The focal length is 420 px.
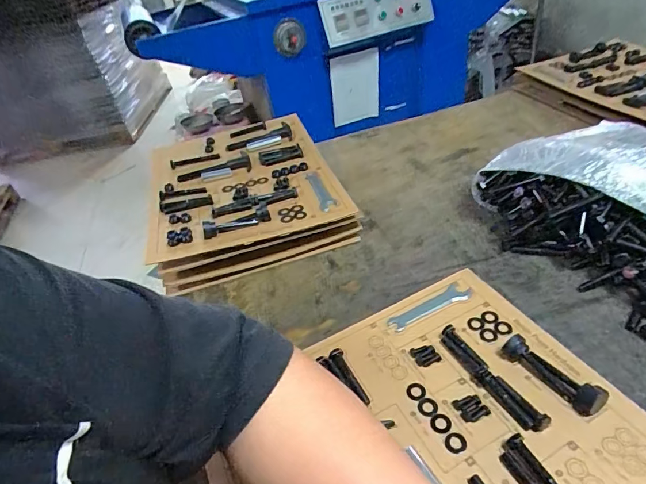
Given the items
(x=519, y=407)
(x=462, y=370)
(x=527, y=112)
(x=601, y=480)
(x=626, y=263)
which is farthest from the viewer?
(x=527, y=112)

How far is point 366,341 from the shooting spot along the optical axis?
1.607ft

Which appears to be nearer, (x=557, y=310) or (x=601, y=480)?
(x=601, y=480)

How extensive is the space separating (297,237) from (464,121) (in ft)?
1.819

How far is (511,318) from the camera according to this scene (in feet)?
1.594

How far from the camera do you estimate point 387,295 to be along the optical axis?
0.556 m

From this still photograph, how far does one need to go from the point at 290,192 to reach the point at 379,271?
19.5cm

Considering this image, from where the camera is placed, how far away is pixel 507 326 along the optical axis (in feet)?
1.575

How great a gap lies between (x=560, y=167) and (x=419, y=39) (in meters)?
1.443

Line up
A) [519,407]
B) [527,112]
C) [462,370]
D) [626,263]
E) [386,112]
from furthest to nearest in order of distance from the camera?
1. [386,112]
2. [527,112]
3. [626,263]
4. [462,370]
5. [519,407]

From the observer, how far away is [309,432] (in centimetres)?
26.1

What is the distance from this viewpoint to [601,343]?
452 millimetres

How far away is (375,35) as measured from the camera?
1616 millimetres

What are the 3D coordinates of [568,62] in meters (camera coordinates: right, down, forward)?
(0.595, -0.435, 0.997)

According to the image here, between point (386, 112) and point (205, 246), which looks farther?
point (386, 112)

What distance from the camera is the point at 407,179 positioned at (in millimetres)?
778

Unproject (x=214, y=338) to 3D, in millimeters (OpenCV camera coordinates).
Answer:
(-72, 64, 277)

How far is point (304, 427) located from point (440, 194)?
54.7cm

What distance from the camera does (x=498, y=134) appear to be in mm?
876

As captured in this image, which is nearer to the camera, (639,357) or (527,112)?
(639,357)

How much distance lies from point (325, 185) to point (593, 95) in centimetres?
62.0

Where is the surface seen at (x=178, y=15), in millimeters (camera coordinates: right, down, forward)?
(-588, -925, 1705)

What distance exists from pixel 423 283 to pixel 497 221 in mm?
178
